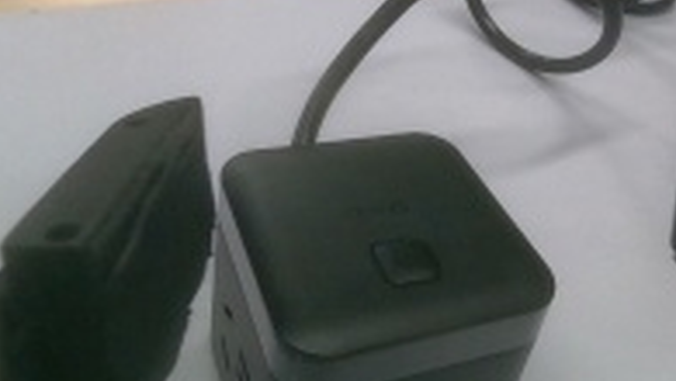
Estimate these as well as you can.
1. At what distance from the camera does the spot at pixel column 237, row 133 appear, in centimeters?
27.3
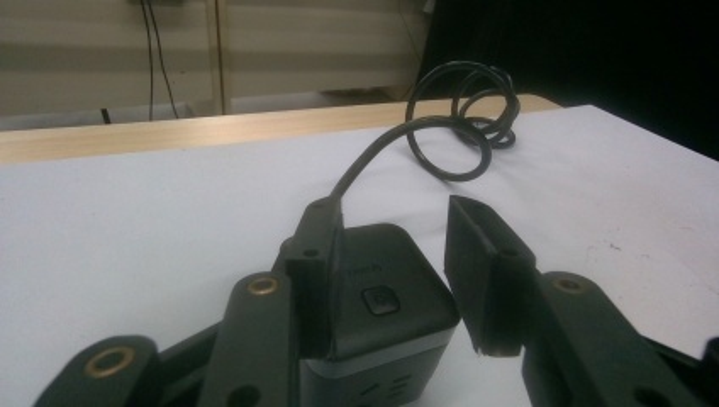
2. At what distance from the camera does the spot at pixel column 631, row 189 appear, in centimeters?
36.7
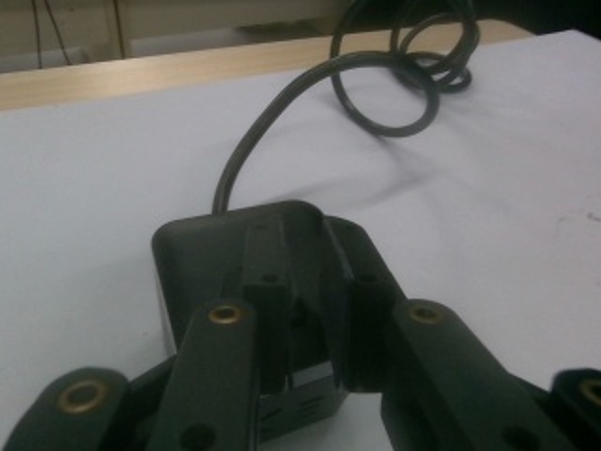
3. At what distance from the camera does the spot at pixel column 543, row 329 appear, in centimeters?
19.9
